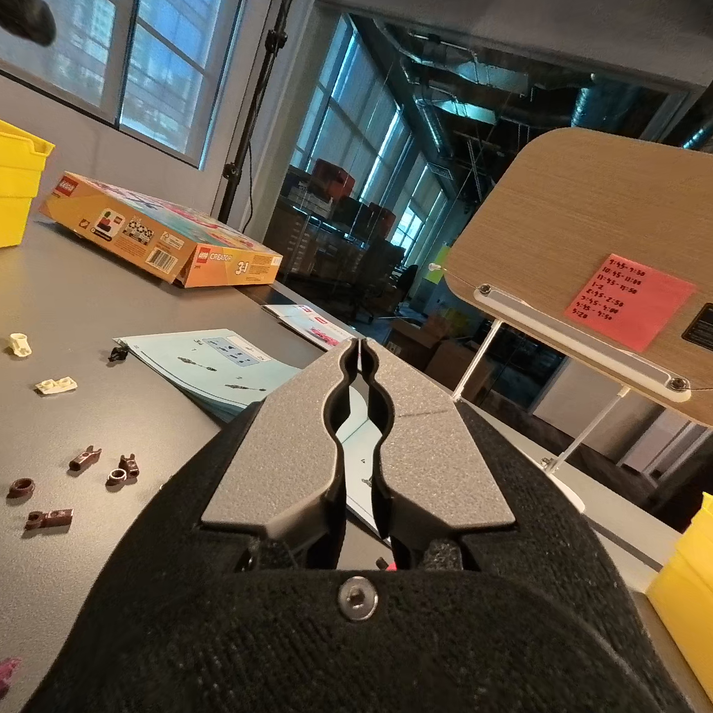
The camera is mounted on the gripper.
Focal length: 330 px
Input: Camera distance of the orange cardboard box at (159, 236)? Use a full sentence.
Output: From the viewpoint of this photo, the orange cardboard box at (159, 236) is 16.1 in away.
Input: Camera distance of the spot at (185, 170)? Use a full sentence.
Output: From the viewpoint of this photo, the spot at (185, 170) is 120.7 in away.
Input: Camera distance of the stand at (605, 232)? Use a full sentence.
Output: From the viewpoint of this photo, the stand at (605, 232) is 13.9 in away.
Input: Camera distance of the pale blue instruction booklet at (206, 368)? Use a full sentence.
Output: From the viewpoint of this photo, the pale blue instruction booklet at (206, 368) is 11.3 in away.
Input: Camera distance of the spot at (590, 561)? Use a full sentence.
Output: From the viewpoint of this photo, the spot at (590, 561) is 2.2 in away.
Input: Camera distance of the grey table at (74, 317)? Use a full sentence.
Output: From the viewpoint of this photo, the grey table at (74, 317) is 10.7 in away.
